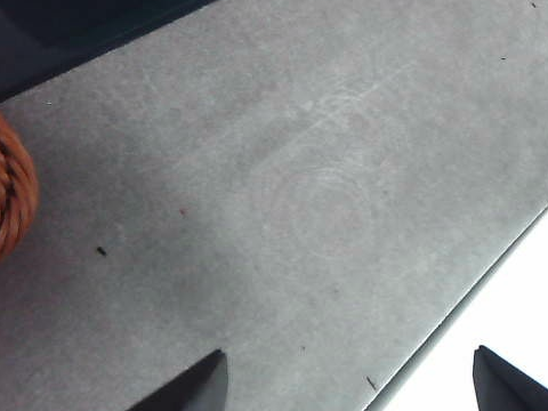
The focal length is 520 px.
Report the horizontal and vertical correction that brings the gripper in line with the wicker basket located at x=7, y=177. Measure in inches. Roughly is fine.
Slide 5 inches left and 1 inch up.
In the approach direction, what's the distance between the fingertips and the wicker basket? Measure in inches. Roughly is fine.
3 inches ahead.
